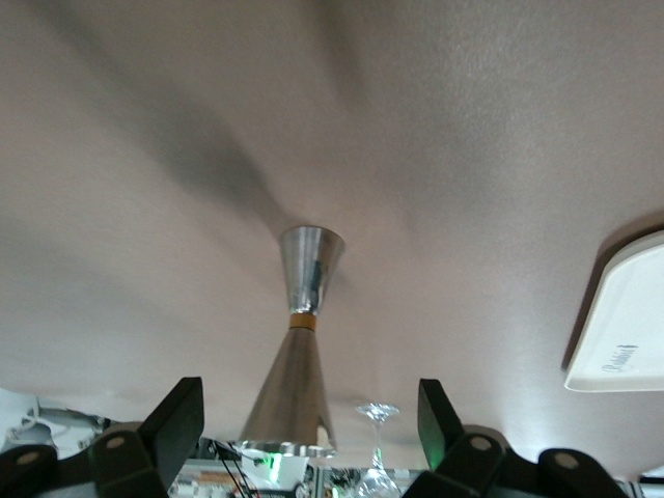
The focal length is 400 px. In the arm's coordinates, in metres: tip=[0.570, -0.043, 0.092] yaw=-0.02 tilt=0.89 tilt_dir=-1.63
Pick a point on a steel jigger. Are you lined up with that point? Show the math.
Steel jigger: pixel (298, 354)
Spot straight below the gripper: (323, 216)
Gap right in the image ~ -0.009 m
Gap up in the image ~ -0.020 m
Image right, in the arm's axes = (cos(yaw), sin(yaw)) = (cos(-0.02), sin(-0.02)) = (1.000, -0.020)
Image up, in the arm's axes = (-sin(yaw), cos(yaw)) = (0.020, 1.000)
Move = gap right * image right + gap up * image up = -0.009 * (1.000, -0.020) + (-0.020) * (0.020, 1.000) = (-0.009, -0.020) m
Target = tip + move = (0.570, -0.043) + (-0.009, -0.020) = (0.561, -0.063) m
Length of the move = sqrt((-0.009)**2 + (-0.020)**2) = 0.022 m
Lined up (within 0.02 m)? 0.022 >= 0.02, so no
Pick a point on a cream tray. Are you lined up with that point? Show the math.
Cream tray: pixel (623, 323)
Spot straight below the gripper: (323, 216)
Gap right in the image ~ 0.228 m
Gap up in the image ~ -0.117 m
Image right, in the arm's axes = (cos(yaw), sin(yaw)) = (cos(-0.02), sin(-0.02)) = (1.000, -0.020)
Image up, in the arm's axes = (-sin(yaw), cos(yaw)) = (0.020, 1.000)
Move = gap right * image right + gap up * image up = 0.228 * (1.000, -0.020) + (-0.117) * (0.020, 1.000) = (0.226, -0.122) m
Target = tip + move = (0.570, -0.043) + (0.226, -0.122) = (0.796, -0.165) m
Length of the move = sqrt(0.226**2 + (-0.122)**2) = 0.257 m
Lined up (within 0.02 m)? 0.257 >= 0.02, so no
